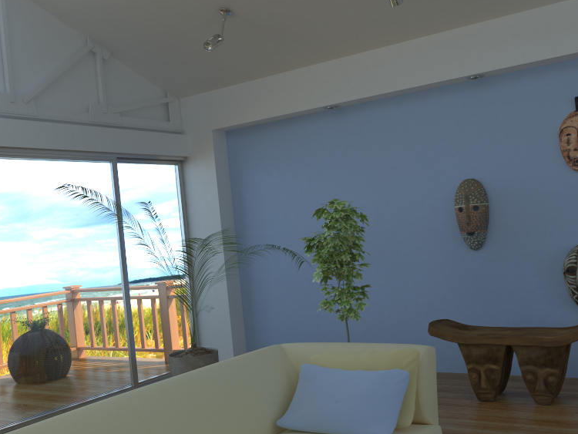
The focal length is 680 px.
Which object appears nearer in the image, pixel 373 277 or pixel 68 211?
pixel 68 211

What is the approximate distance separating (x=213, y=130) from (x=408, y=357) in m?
3.81

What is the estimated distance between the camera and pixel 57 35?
17.6ft

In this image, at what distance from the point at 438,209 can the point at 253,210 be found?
5.76 ft

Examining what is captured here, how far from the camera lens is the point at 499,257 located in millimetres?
5084

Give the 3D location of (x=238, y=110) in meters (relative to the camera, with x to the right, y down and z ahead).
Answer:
(-0.45, -0.94, 6.08)

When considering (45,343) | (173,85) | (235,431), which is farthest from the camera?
(173,85)

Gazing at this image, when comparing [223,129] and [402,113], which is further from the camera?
[223,129]

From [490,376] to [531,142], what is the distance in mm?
1696

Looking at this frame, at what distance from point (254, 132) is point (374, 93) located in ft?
4.36

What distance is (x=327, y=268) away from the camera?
173 inches

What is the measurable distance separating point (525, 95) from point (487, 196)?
2.48 ft

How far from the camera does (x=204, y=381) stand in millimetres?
2854

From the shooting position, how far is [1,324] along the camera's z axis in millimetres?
4687

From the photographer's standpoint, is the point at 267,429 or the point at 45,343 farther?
the point at 45,343

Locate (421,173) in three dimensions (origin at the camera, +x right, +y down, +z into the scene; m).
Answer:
(1.03, -0.34, 5.39)

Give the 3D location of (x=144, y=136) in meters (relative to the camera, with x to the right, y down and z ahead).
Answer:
(-1.26, -0.70, 5.94)

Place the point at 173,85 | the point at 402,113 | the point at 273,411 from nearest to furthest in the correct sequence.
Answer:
the point at 273,411
the point at 402,113
the point at 173,85

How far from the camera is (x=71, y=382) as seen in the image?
5131 millimetres

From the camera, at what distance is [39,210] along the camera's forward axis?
5.04m

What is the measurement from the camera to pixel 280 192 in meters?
6.11

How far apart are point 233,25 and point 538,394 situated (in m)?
3.37

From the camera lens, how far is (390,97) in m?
5.51
